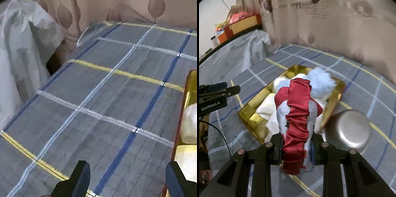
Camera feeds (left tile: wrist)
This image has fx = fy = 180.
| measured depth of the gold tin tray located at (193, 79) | 24.8 cm |
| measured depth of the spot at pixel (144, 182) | 19.4 cm |
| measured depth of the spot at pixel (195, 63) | 32.7 cm |
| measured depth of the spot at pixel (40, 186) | 21.4 cm |
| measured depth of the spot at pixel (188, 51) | 36.1 cm |
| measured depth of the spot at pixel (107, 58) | 39.2 cm |
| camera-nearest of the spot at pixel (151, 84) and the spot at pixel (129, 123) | the spot at pixel (129, 123) |
